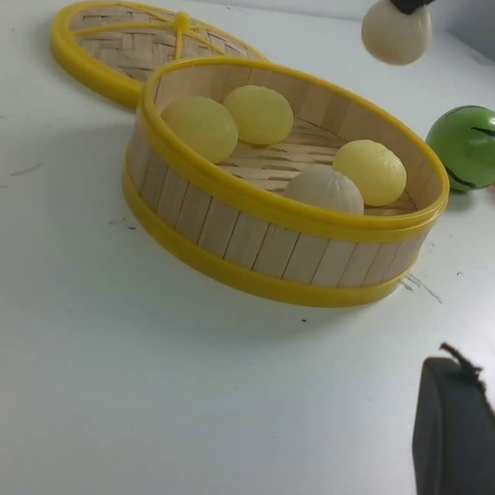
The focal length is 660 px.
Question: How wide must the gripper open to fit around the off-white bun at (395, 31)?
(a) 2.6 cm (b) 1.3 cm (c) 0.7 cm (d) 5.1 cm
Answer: d

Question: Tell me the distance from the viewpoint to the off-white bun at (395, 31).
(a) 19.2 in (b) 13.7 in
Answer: a

